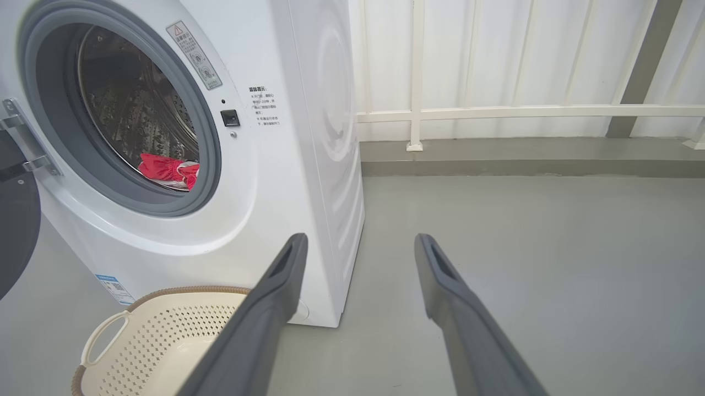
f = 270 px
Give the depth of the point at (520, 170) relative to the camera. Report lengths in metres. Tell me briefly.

The depth of the point at (520, 170) is 0.953 m.

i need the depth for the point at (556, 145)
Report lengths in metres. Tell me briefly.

From the lens, the point at (556, 145) is about 1.009 m away.

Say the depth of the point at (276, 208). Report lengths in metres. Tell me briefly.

Relative to the camera, the point at (276, 208) sits at a depth of 0.381 m.

